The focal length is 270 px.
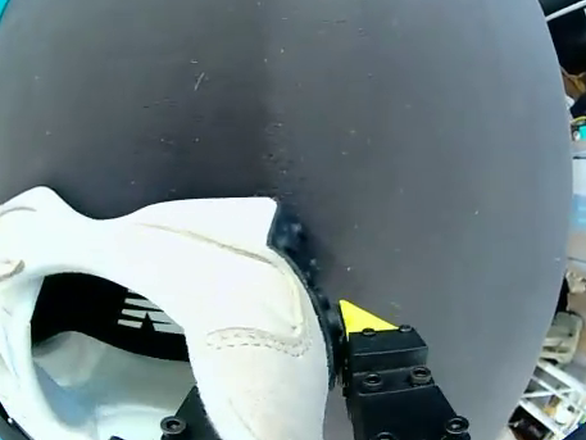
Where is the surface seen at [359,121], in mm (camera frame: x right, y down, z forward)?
(37, -55, 142)

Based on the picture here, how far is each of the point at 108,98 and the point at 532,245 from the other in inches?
13.51

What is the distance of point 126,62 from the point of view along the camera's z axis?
0.407 ft

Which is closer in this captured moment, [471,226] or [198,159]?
[198,159]

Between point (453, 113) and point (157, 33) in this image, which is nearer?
point (157, 33)

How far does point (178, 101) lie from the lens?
0.432 feet

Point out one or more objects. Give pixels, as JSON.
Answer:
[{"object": "white shoe", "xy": [140, 271]}]

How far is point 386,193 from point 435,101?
0.230ft

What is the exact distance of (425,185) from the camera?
0.496ft

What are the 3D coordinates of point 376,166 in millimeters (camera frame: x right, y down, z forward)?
(47, -30, 147)

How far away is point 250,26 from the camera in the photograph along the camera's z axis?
0.421 ft

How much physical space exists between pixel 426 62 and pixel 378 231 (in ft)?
0.381

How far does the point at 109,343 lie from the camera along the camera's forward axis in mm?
97

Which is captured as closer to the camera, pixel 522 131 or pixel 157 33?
pixel 157 33

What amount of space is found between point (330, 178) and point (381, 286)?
0.241 feet

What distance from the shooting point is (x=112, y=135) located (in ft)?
0.427

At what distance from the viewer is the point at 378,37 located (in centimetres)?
13.5

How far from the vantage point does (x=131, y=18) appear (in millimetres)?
119
